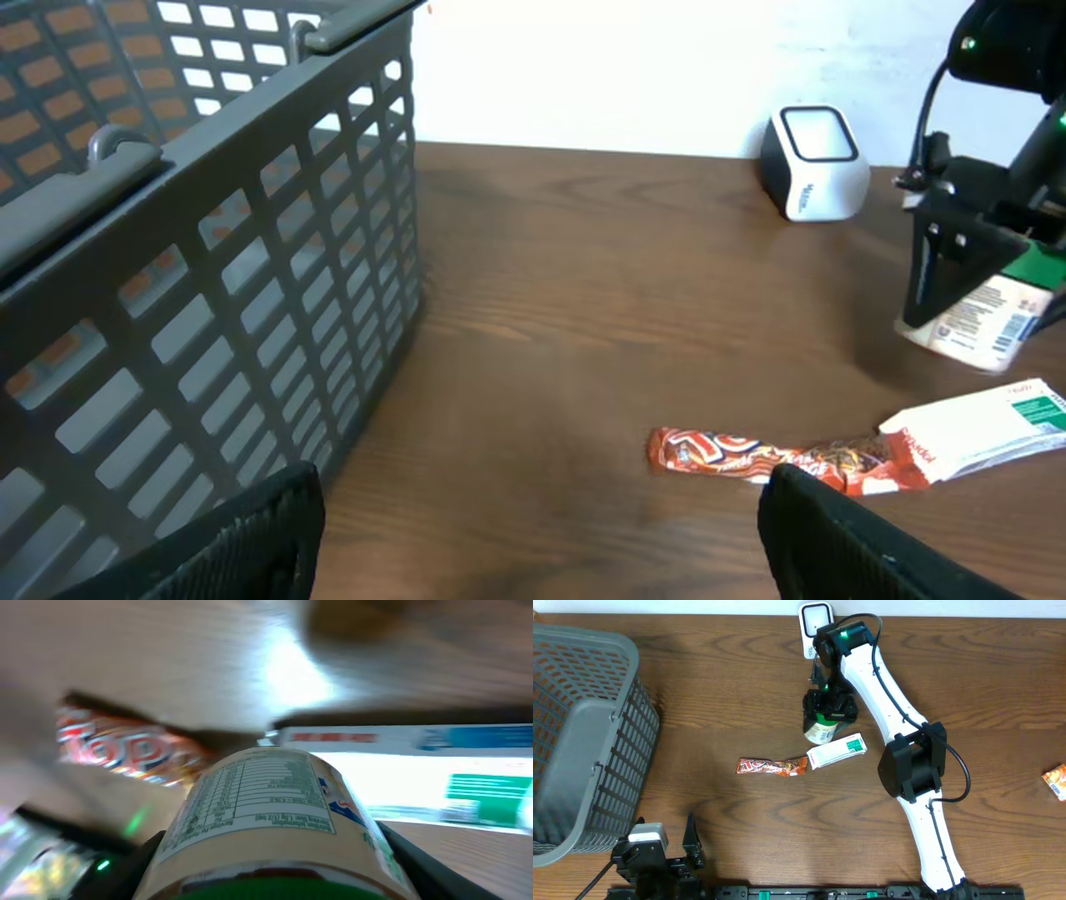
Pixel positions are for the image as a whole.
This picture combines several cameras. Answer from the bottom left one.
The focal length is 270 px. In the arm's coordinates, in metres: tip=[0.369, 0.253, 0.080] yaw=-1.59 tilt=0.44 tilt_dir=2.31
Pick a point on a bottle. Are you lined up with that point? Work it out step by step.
Bottle: at (266, 807)
Where the gripper would land: (313, 715)
Gap right in the image ≈ 0.004 m
Gap up in the image ≈ 0.041 m, ignoring height (the point only appears below the landing spot because of the viewpoint)
Image right, in the arm's axes = (cos(yaw), sin(yaw)) = (cos(-1.59), sin(-1.59)) = (-0.019, -1.000)
Image up, in the arm's axes = (-sin(yaw), cos(yaw)) = (1.000, -0.019)
Move = gap right * image right + gap up * image up = 0.004 * (-0.019, -1.000) + 0.041 * (1.000, -0.019) = (0.041, -0.005) m
New position = tip + move = (0.369, 0.253) + (0.041, -0.005) = (0.410, 0.248) m
Length of the move = sqrt(0.041^2 + (-0.005)^2) = 0.041 m
Lined up (within 0.02 m)? 0.041 >= 0.02, so no
